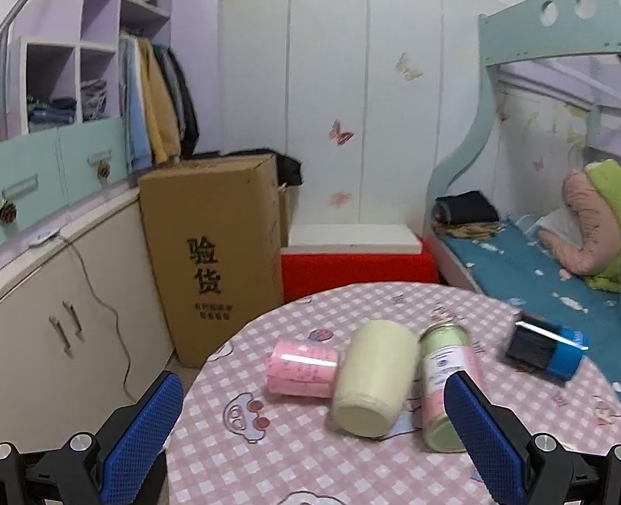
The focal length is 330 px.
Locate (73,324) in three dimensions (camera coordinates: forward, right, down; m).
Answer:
(0.667, -0.622, 0.173)

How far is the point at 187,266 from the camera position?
110.9 cm

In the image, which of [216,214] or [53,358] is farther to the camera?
[216,214]

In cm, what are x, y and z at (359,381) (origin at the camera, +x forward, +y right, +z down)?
(27.4, 4.4, 11.5)

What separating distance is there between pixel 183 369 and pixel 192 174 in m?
0.847

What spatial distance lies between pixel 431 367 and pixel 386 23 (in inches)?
66.82

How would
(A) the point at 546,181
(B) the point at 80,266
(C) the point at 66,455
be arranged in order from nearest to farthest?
(C) the point at 66,455 < (B) the point at 80,266 < (A) the point at 546,181

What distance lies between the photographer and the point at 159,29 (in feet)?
4.117

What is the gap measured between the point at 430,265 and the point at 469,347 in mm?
1240

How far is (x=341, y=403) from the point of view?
267 mm

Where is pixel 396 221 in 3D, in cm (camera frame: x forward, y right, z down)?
(179.2, 48.2, -17.8)

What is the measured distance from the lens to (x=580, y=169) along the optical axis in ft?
5.132

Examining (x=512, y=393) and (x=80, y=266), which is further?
(x=80, y=266)

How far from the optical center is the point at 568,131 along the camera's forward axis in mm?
1478

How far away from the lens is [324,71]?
1466 millimetres

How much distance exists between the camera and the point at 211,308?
1.176 m

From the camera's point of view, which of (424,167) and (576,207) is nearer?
(576,207)

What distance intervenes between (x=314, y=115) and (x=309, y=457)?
5.178 ft

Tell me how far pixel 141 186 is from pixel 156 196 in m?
0.068

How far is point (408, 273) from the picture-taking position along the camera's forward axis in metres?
1.484

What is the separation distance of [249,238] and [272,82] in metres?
0.925

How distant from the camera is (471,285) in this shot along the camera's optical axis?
117.8 centimetres

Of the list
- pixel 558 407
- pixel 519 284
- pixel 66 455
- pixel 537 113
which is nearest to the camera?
pixel 66 455
